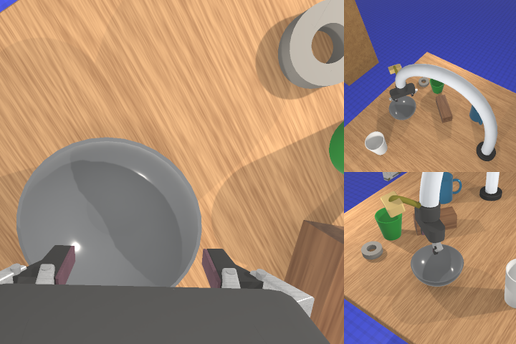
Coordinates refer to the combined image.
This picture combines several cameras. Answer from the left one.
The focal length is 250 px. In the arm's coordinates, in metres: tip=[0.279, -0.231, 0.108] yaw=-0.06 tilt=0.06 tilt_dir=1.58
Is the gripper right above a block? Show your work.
Block: at (335, 279)
Spot straight below the gripper: (140, 198)
Error right in the image ≈ 0.168 m
Error up in the image ≈ -0.052 m
Image right, in the arm's axes = (cos(yaw), sin(yaw)) = (cos(-0.06), sin(-0.06)) = (0.998, -0.060)
Image up, in the arm's axes = (-sin(yaw), cos(yaw)) = (0.060, 0.998)
Move = error right × image right + error up × image up = 0.168 × (0.998, -0.060) + (-0.052) × (0.060, 0.998) = (0.165, -0.062) m
Target = tip + move = (0.279, -0.231) + (0.165, -0.062) = (0.444, -0.293) m
Distance to move = √(0.165² + (-0.062)²) = 0.176 m
Lined up (within 0.02 m)? 0.176 ≥ 0.02, so no
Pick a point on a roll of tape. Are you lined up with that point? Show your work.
Roll of tape: at (343, 36)
Spot straight below the gripper: (140, 198)
Error right in the image ≈ 0.171 m
Error up in the image ≈ 0.153 m
Image right, in the arm's axes = (cos(yaw), sin(yaw)) = (cos(-0.06), sin(-0.06)) = (0.998, -0.060)
Image up, in the arm's axes = (-sin(yaw), cos(yaw)) = (0.060, 0.998)
Move = error right × image right + error up × image up = 0.171 × (0.998, -0.060) + 0.153 × (0.060, 0.998) = (0.180, 0.142) m
Target = tip + move = (0.279, -0.231) + (0.180, 0.142) = (0.459, -0.089) m
Distance to move = √(0.180² + 0.142²) = 0.229 m
Lined up (within 0.02 m)? 0.229 ≥ 0.02, so no
